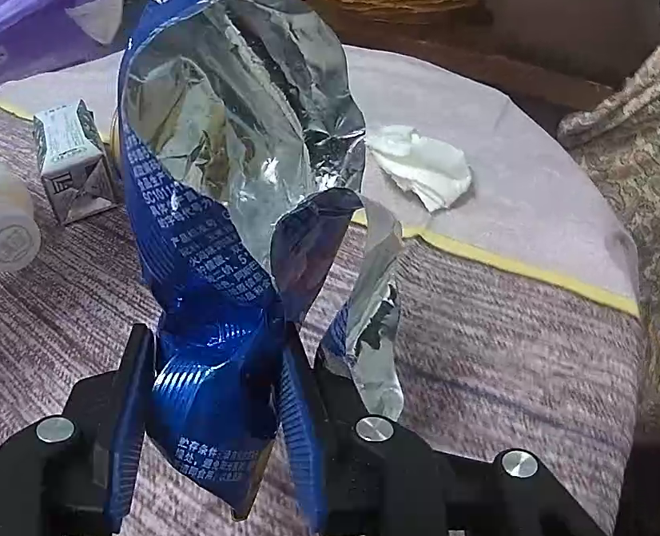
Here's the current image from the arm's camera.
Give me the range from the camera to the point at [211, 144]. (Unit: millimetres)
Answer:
about 102 mm
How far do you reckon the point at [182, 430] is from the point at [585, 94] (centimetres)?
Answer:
about 57.5 cm
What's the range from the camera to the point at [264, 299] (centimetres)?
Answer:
about 10.9 cm
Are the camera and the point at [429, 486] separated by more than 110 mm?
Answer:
no
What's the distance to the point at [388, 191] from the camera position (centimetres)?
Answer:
about 31.4 cm
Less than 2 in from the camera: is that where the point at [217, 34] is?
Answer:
no
